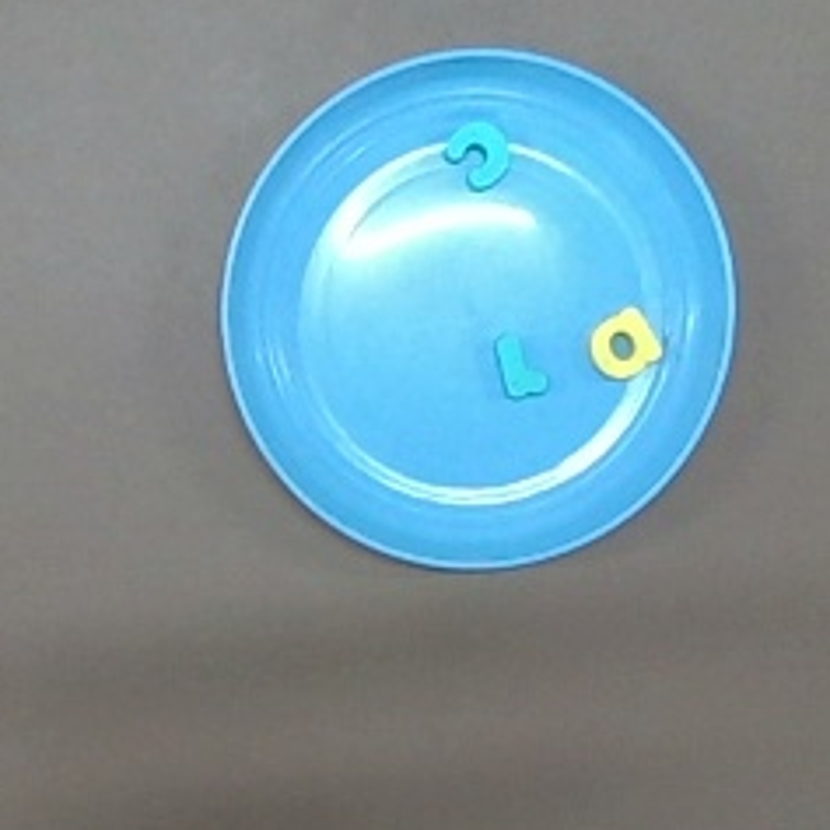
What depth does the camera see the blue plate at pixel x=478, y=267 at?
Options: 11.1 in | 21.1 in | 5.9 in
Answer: 21.1 in
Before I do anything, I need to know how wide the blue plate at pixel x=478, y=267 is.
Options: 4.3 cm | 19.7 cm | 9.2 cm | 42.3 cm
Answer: 19.7 cm
